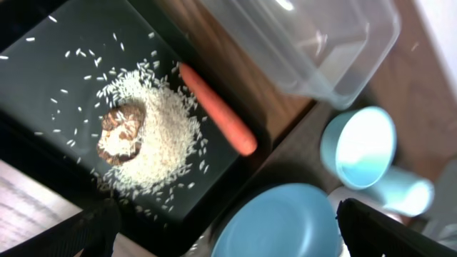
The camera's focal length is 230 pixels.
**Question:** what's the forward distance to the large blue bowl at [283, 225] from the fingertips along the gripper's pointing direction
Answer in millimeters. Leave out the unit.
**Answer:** 183

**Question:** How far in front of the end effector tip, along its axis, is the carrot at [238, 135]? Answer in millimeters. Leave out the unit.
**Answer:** 177

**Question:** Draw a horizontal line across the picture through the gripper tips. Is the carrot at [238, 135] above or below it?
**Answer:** above

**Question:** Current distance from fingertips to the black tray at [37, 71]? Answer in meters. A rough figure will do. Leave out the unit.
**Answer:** 0.24

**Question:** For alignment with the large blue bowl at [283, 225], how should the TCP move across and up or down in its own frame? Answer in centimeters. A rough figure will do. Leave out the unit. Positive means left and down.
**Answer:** (-8, 22)

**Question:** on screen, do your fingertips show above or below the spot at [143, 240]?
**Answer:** above

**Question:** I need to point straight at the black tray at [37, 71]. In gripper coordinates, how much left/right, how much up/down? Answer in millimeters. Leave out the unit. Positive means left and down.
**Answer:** (182, -26)

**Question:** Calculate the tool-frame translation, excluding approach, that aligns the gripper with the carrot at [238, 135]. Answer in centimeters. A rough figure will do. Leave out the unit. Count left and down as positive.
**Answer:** (-1, 6)

